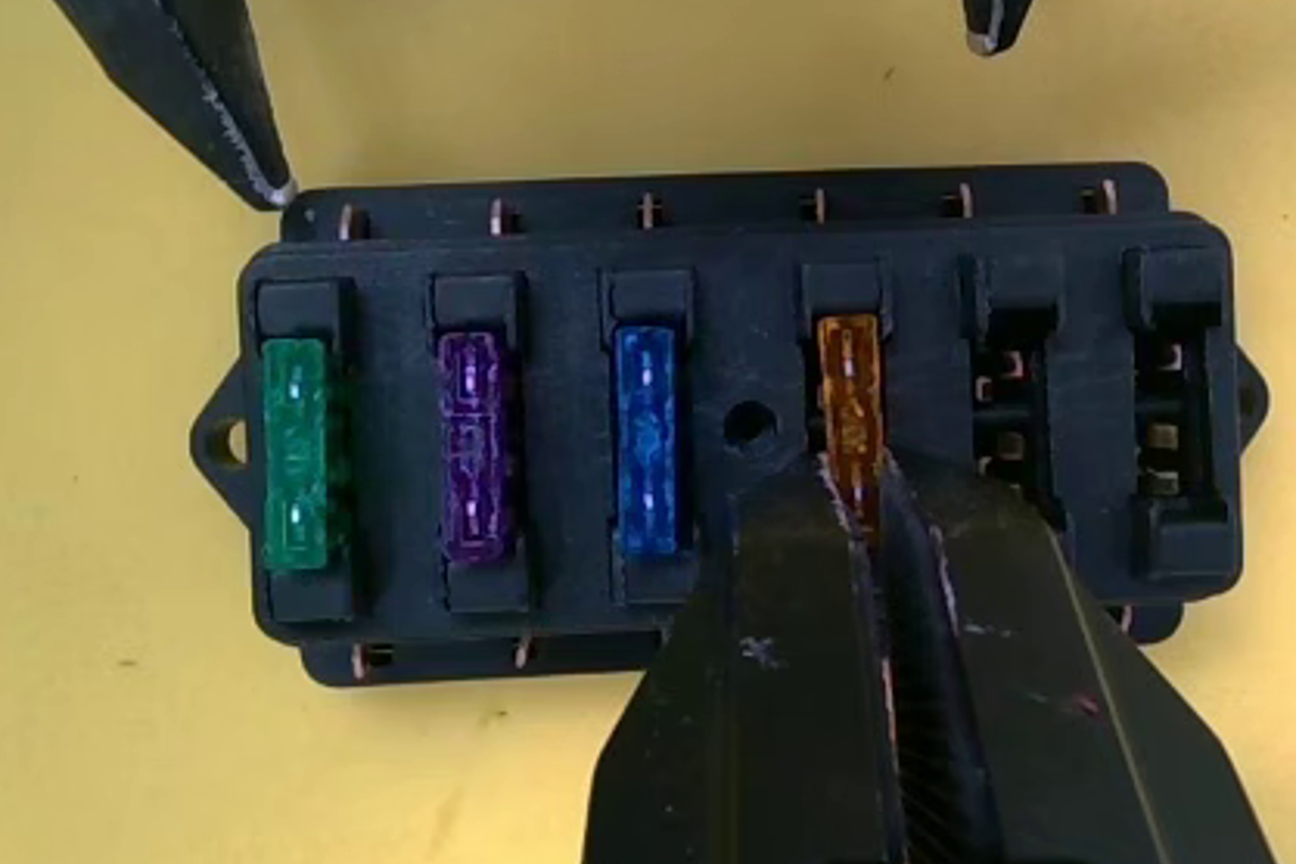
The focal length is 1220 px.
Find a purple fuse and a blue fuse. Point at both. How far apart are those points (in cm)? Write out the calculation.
Purple fuse: at (477, 386), depth ~ 10.7 cm
Blue fuse: at (641, 349), depth ~ 10.8 cm
Offset across the image ~ 1.5 cm
Depth offset = 10.8 - 10.7 = 0.1 cm
Total distance = sqrt(offset across the image**2 + depth offset**2) = sqrt(1.5**2 + 0.1**2) = 1.5 cm
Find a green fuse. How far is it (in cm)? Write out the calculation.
Location: (303, 526)
Opposite edges: (299, 339), (303, 569)
Apparent size = sqrt((303 - 299)**2 + (569 - 339)**2) = 230 px
Physical size ~ 2.0 cm
Distance from the camera = focal length * physical size / apparent size = 1220 * 2.0 / 230 = 10.6 cm
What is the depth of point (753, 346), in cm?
11.1
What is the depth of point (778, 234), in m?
0.112
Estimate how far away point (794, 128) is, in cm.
13.5
